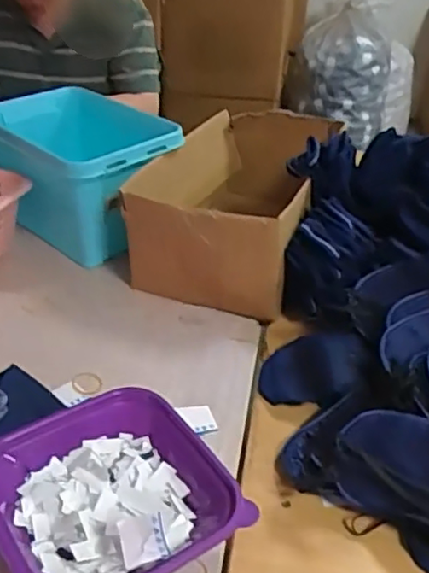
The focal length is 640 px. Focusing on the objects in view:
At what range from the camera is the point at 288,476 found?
1.861 ft

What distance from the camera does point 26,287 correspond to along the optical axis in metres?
0.817

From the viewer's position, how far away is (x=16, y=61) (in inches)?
57.48

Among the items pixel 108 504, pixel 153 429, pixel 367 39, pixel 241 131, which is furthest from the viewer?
pixel 367 39

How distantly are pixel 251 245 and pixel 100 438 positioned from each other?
0.911 feet

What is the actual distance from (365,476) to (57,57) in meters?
1.173

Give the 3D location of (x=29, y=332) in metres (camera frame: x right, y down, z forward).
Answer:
(-0.218, 0.054, 0.741)

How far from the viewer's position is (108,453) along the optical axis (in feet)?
1.873

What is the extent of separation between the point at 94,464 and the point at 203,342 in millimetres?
229

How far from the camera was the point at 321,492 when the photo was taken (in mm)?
567

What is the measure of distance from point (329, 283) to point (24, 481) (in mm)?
407

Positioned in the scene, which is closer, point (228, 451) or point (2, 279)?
point (228, 451)

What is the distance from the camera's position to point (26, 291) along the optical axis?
2.632ft

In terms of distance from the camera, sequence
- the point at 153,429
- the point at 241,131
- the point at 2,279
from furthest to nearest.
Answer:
the point at 241,131 → the point at 2,279 → the point at 153,429

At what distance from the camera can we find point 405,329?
25.12 inches

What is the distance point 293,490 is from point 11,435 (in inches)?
10.05

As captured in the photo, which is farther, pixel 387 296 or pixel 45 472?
pixel 387 296

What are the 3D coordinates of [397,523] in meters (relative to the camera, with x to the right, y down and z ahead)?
(0.152, 0.198, 0.535)

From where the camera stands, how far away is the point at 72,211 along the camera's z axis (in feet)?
2.878

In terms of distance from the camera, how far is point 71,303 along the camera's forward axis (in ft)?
2.638

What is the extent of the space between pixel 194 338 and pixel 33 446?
0.815ft

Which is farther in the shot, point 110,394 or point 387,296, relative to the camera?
point 387,296

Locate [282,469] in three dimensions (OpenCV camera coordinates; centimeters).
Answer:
(6.2, 16.7, 58.3)
